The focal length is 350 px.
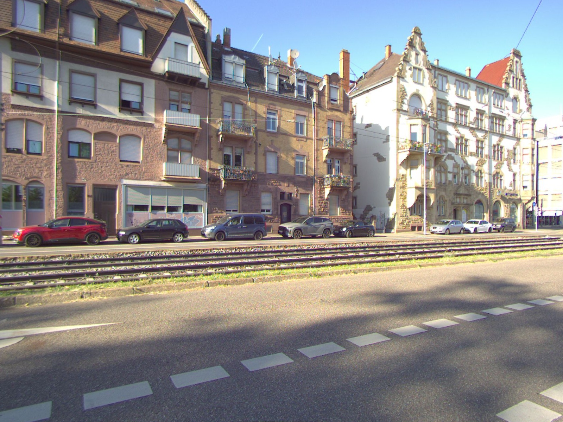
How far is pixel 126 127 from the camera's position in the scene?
78.1ft

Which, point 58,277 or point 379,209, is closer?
point 58,277

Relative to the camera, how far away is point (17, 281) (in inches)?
320

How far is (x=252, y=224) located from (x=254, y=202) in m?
5.70

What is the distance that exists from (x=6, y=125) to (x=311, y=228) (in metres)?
20.5

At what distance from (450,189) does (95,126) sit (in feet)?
126

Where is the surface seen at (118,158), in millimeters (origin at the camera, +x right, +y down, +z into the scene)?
(-11246, -3487, 23662)

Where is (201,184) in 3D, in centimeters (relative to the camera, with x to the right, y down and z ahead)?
(-619, -198, 2649)

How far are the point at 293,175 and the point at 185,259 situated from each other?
2003 centimetres

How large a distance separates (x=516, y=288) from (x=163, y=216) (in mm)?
22576

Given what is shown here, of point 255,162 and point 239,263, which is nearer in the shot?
point 239,263

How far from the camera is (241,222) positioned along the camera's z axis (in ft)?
75.5

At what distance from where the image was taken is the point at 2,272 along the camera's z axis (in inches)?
342

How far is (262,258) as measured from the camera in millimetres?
11662

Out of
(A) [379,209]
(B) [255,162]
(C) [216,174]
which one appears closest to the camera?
(C) [216,174]

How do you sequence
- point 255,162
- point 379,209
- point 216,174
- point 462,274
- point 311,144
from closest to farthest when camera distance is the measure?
point 462,274
point 216,174
point 255,162
point 311,144
point 379,209

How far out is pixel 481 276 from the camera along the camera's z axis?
8.32m

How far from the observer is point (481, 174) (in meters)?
45.9

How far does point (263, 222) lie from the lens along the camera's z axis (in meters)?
23.7

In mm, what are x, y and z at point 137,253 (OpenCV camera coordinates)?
(-5533, 1560, 13175)

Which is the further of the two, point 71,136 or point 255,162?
point 255,162

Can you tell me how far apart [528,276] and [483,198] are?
43.0 metres

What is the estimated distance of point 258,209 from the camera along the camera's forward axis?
95.1 feet
